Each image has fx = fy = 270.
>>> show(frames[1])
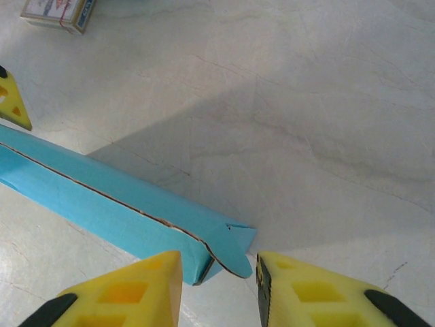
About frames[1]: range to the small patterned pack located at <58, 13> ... 31.7 centimeters
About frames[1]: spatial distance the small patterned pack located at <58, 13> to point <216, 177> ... 27.8 centimeters
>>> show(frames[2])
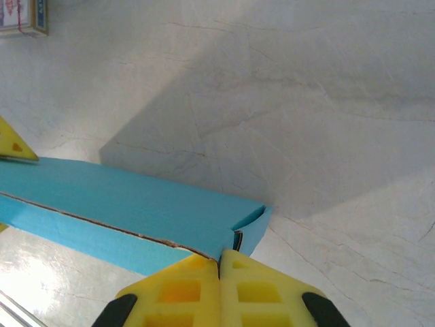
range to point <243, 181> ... 23.7 centimeters
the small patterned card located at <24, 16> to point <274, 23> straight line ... 26.2 centimeters
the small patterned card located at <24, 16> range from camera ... 28.1 centimeters
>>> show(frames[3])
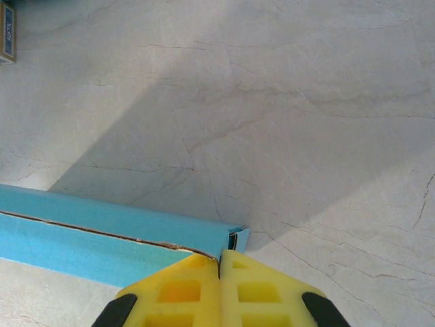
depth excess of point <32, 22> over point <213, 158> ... 4.6 centimeters
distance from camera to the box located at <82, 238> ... 11.2 centimeters
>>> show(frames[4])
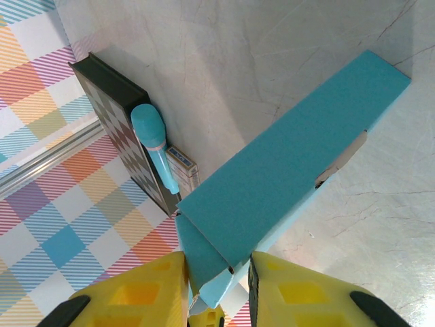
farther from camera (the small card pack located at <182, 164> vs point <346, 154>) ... the small card pack located at <182, 164>
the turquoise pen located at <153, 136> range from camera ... 40.0 centimeters
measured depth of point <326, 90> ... 12.0 centimeters
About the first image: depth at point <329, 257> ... 21.7 centimeters
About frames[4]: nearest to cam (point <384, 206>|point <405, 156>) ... point <405, 156>
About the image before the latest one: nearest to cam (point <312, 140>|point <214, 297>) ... point <214, 297>
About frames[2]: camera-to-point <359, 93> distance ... 20.3 centimeters
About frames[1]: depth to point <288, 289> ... 6.5 centimeters
